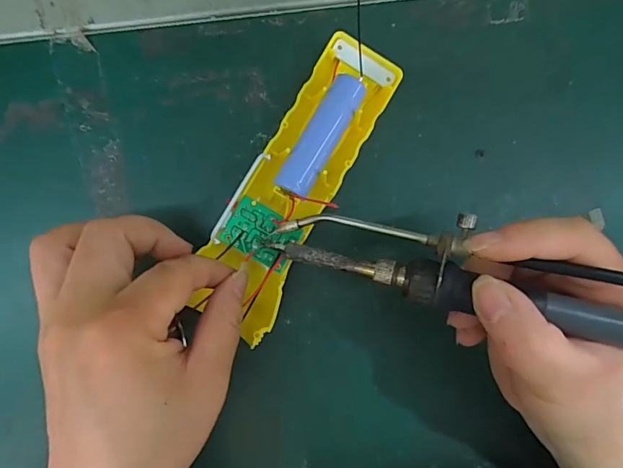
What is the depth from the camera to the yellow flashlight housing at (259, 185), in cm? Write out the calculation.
Opposite edges: (388, 59), (243, 339)
True size parallel to the image plane ≈ 15.8 cm
Size in pixels = sqrt((388 - 243)^2 + (339 - 59)^2) = 315 px
Focal length ≈ 440 px
Distance = focal length * true size / size in pixels = 440 * 15.8 / 315 = 22.1 cm
